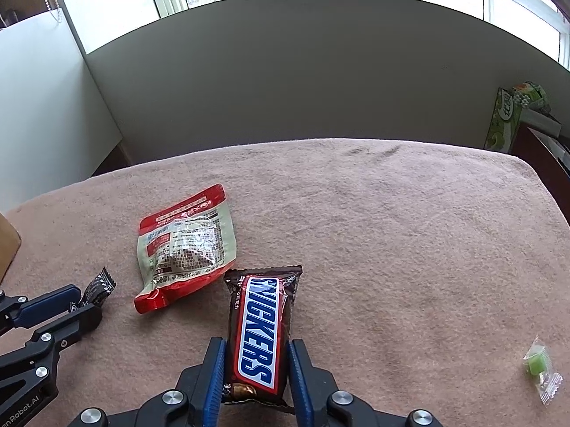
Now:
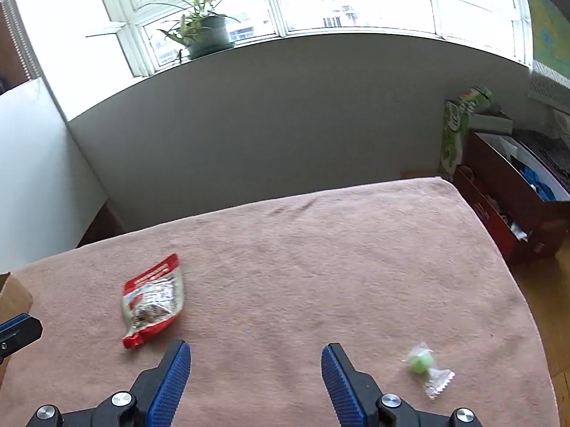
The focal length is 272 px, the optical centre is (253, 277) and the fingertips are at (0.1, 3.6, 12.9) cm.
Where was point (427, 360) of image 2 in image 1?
[545, 359]
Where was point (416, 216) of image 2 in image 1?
[506, 190]
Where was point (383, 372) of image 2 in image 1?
[502, 371]
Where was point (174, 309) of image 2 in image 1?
[220, 259]
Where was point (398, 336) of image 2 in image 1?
[512, 326]
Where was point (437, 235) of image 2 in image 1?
[529, 217]
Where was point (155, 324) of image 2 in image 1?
[189, 279]
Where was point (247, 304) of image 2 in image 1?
[331, 261]
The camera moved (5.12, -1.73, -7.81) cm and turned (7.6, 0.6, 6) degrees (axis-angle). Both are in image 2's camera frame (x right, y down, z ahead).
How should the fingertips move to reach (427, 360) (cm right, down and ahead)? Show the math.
Same point in image 1: (545, 359)
Lens distortion: too large to triangulate
Depth by eye ≈ 15.3 cm
Right of the camera ≈ 12.0 cm
Down from the camera ≈ 5.7 cm
Offset = (right, down, depth) - fingertips = (12.0, 5.7, 15.3) - (0.1, 3.6, 12.9) = (11.9, 2.1, 2.4) cm
If I closed now, would that point be between the fingertips? no
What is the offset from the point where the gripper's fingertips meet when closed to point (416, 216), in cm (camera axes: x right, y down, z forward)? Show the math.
Same point in image 1: (506, 190)
Lens distortion: too large to triangulate
Depth by eye ≈ 25.2 cm
Right of the camera ≈ 17.6 cm
Down from the camera ≈ -6.6 cm
Offset = (right, down, depth) - fingertips = (17.6, -6.6, 25.2) - (0.1, 3.6, 12.9) = (17.5, -10.2, 12.3) cm
If I closed now, would that point be between the fingertips? no
